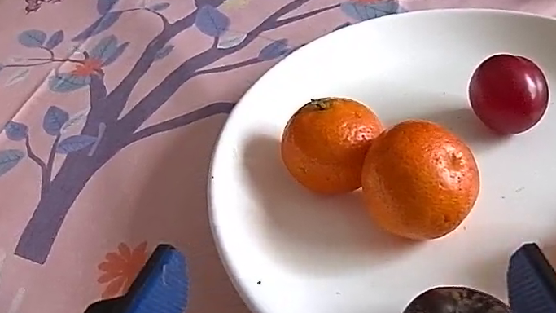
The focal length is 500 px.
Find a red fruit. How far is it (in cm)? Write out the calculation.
Location: (509, 89)
Opposite edges: (508, 55), (508, 134)
Apparent span = 134 − 55 = 79 px
Real span ≈ 3.9 cm
Depth = focal length × real span / apparent span = 500 × 3.9 / 79 = 24.7 cm
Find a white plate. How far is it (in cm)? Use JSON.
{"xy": [310, 265], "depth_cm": 19.3}
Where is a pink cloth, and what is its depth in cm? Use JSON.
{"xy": [16, 196], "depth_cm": 24.1}
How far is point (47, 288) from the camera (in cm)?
19.5
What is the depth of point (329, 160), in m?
0.207
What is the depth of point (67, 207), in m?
0.235
